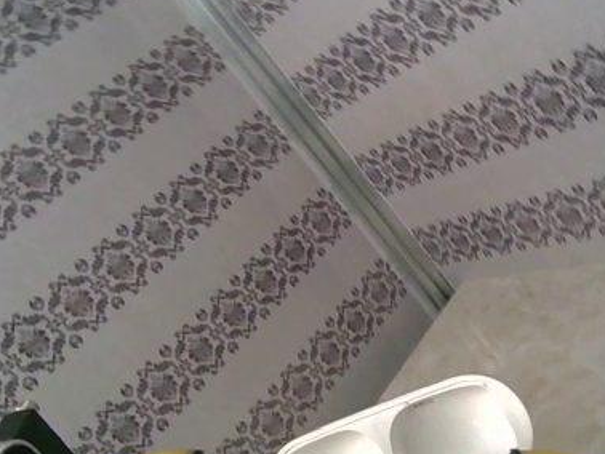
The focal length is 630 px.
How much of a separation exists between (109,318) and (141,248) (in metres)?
0.09

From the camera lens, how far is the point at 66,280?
700mm

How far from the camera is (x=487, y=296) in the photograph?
812mm

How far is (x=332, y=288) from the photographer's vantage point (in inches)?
33.78

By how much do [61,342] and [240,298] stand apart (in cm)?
21.1

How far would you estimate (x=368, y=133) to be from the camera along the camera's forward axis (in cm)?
81.4

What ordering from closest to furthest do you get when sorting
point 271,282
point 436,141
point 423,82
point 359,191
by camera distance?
point 423,82 < point 436,141 < point 271,282 < point 359,191

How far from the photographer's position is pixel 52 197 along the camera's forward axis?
2.322ft

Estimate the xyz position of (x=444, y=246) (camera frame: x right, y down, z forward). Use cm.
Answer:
(19.9, 2.8, 86.9)

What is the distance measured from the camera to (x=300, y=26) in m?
0.77

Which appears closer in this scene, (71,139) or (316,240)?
(71,139)

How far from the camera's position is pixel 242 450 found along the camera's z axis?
2.492 ft

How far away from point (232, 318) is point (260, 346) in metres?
0.05

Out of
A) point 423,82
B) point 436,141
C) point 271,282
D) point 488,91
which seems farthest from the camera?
point 271,282

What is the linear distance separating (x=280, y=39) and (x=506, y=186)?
336 mm

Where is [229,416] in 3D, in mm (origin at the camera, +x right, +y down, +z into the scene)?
(-86, 228, 760)

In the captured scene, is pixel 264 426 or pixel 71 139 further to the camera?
pixel 264 426

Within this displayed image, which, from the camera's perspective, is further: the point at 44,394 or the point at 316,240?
the point at 316,240

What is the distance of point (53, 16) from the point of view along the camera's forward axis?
74.2cm

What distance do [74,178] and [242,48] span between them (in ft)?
0.89

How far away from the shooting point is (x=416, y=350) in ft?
2.70

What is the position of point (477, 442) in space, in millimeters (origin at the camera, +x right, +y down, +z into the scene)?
(35, 43, 122)

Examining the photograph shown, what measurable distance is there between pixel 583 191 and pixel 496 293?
0.20 m
